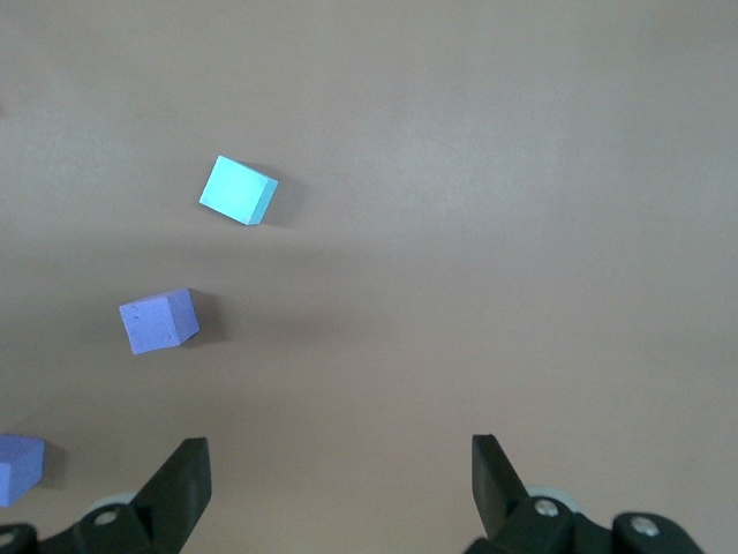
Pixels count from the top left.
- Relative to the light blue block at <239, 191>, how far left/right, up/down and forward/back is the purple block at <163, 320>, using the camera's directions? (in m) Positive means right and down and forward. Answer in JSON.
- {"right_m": -0.093, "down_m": 0.148, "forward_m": 0.013}
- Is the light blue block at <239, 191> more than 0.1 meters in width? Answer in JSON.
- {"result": false}
